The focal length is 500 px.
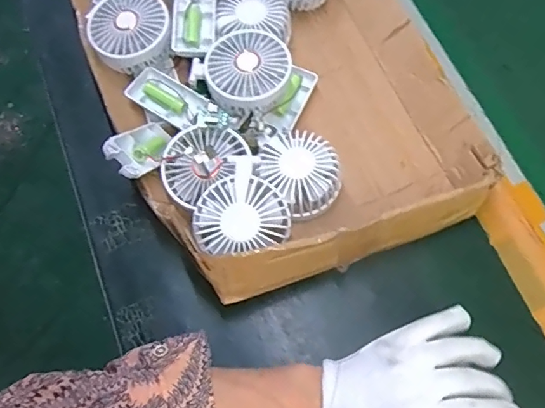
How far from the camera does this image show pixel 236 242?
1.392ft

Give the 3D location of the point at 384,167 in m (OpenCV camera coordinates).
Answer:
(0.118, -0.038, 0.526)

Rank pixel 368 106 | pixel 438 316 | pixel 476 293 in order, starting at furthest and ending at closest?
pixel 368 106, pixel 476 293, pixel 438 316

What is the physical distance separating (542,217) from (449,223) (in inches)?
4.04

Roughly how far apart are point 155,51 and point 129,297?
0.861 feet

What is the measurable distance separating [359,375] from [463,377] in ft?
0.243

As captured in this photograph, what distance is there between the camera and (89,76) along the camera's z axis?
0.559 metres

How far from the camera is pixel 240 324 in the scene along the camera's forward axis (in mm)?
474

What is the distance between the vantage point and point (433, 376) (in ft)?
1.169

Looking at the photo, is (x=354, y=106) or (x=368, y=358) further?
(x=354, y=106)

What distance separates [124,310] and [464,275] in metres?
0.332

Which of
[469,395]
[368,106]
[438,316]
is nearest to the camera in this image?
[469,395]

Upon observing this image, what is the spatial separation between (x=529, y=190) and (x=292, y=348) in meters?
0.294

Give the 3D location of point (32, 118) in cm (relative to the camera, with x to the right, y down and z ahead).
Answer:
(-64.1, -23.0, 132.4)

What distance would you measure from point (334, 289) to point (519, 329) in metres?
0.176

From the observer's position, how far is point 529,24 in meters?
0.603

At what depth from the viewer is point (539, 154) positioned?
0.552 meters

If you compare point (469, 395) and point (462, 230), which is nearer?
point (469, 395)

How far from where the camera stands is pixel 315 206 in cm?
48.3

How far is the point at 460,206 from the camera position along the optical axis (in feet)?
1.525

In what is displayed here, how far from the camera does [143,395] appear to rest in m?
0.378

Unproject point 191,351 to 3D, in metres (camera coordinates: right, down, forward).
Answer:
(-0.069, 0.125, 0.413)

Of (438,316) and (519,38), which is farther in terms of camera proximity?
(519,38)
